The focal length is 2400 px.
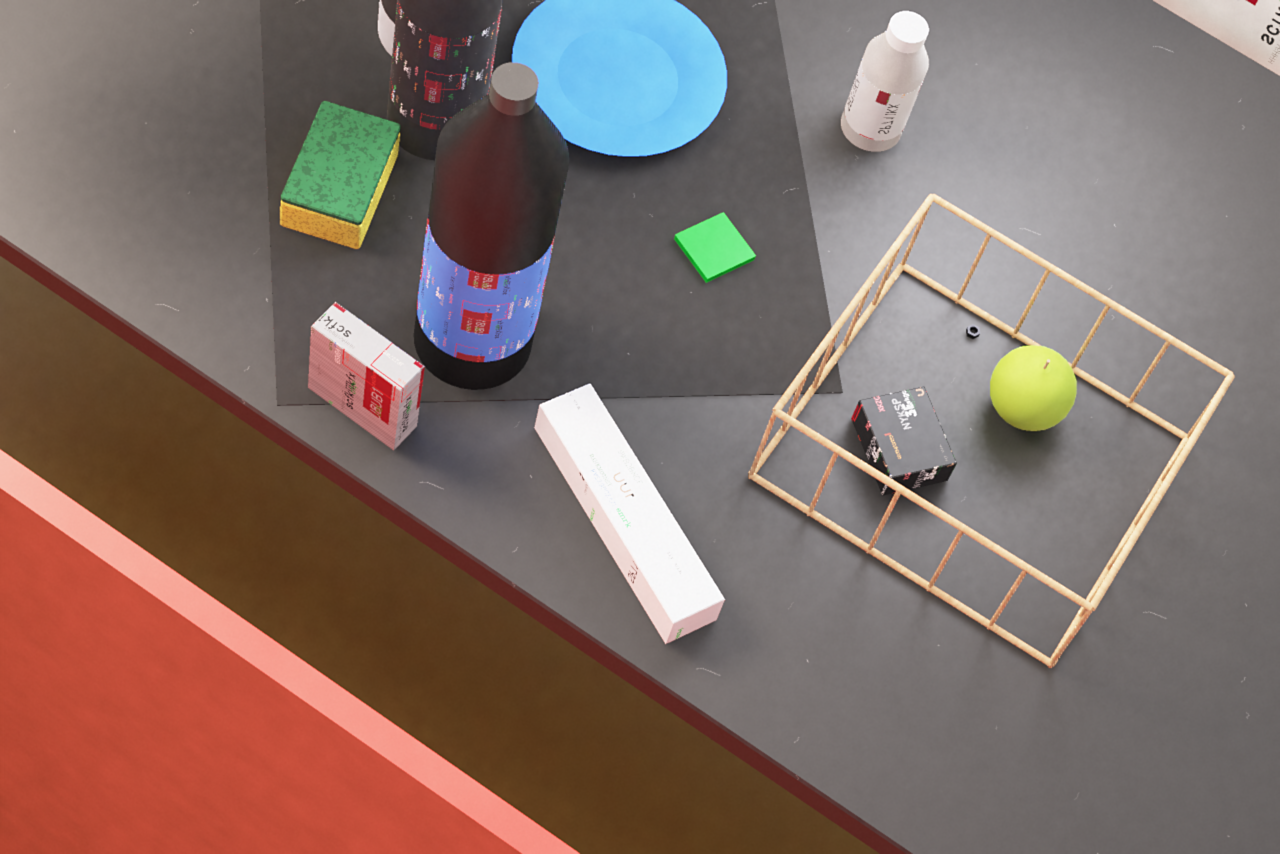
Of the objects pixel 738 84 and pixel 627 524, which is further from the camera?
pixel 738 84

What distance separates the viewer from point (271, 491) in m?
2.548

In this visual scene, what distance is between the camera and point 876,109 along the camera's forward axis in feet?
6.171

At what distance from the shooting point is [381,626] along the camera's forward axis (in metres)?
2.489

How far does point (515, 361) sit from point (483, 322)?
0.248 feet

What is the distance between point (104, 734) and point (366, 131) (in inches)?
19.17

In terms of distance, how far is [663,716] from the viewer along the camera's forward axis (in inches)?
97.86

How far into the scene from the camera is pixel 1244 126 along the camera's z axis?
199.6cm

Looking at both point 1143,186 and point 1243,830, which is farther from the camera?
point 1143,186

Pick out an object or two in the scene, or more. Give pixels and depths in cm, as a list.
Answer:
- plate (623, 72): 192.2 cm
- box (904, 439): 176.2 cm

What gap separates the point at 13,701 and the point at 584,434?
0.476 metres

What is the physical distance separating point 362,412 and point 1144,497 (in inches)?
23.10

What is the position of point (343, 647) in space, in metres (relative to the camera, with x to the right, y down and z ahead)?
(-0.305, 0.227, 2.471)

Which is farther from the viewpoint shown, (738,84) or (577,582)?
(738,84)

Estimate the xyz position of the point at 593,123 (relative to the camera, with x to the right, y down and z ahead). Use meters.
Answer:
(-0.037, -0.239, 1.889)

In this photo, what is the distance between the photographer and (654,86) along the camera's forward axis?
6.297 feet

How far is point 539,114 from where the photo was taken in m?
1.545

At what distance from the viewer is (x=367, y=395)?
1.690 meters
